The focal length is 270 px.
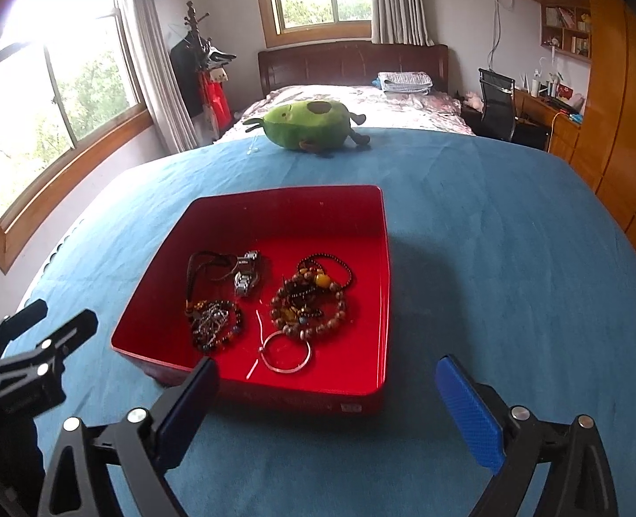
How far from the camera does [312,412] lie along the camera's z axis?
0.655 ft

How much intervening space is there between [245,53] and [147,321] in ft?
9.329

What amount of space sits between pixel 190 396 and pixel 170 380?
18.5cm

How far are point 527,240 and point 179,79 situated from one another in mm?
2412

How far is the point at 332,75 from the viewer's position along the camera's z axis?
2.157 m

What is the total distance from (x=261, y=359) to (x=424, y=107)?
2175mm

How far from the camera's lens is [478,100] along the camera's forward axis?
186.3cm

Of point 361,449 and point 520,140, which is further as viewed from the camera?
point 520,140

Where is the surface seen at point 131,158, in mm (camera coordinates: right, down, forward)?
(-1274, -710, 1448)

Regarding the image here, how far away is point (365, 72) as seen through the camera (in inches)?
82.22

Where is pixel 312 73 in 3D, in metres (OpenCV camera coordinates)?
(-0.066, -1.787, 2.175)

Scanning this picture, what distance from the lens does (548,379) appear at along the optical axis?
6.86 inches

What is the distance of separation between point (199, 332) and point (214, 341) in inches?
0.83

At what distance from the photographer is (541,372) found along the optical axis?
0.596 feet

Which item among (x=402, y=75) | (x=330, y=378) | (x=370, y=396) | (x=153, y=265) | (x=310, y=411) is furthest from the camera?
(x=402, y=75)

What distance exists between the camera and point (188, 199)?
0.487 metres

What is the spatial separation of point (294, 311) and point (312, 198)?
0.140 meters

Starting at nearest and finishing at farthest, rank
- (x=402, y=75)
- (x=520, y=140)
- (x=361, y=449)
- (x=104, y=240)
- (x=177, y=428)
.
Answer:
(x=177, y=428) < (x=361, y=449) < (x=104, y=240) < (x=520, y=140) < (x=402, y=75)

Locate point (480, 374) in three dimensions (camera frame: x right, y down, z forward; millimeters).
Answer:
(149, 104, 199)

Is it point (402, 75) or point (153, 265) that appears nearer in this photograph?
point (153, 265)

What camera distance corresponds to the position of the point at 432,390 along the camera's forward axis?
0.200m

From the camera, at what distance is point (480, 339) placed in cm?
22.2
